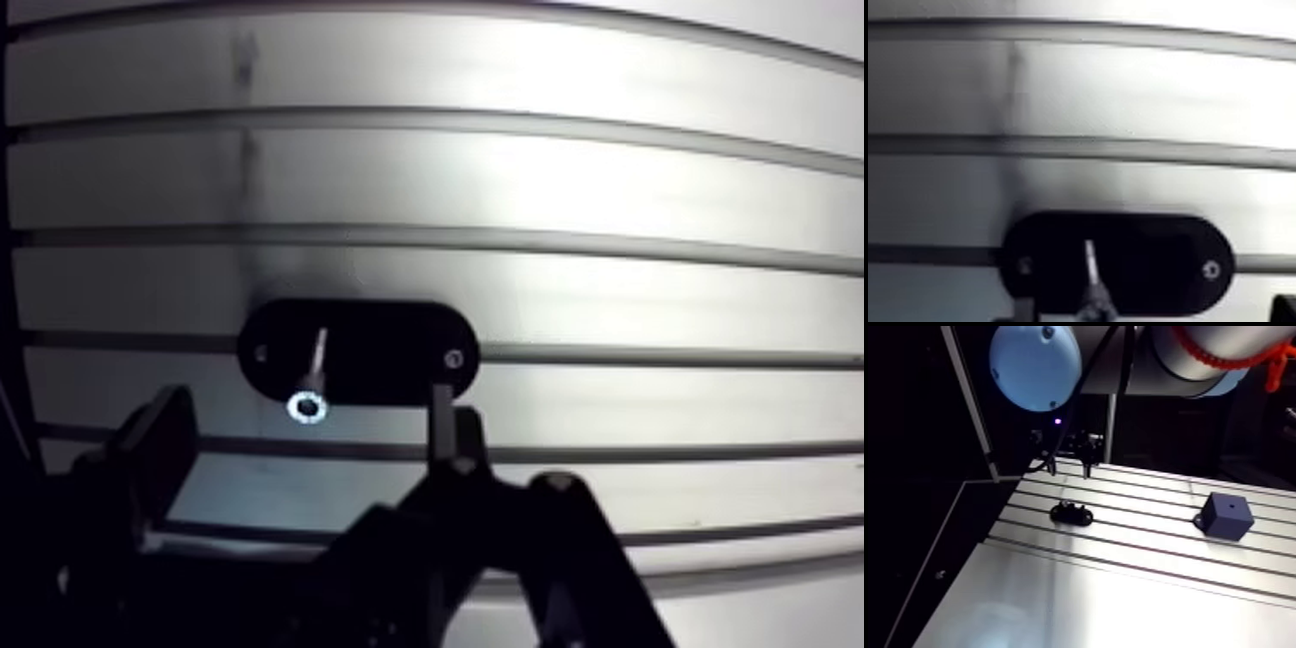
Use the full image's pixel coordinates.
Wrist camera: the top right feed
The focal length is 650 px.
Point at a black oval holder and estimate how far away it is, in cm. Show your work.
Position in the image: (1163, 251)
Edges: (996, 260), (1235, 268)
Size in the image = sqrt((1235 - 996)**2 + (268 - 260)**2) = 239 px
True size ~ 10.6 cm
Depth = focal length * true size / size in the image = 650 * 10.6 / 239 = 28.8 cm
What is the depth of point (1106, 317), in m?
0.238
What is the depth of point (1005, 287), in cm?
28.0
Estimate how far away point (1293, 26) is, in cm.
25.9
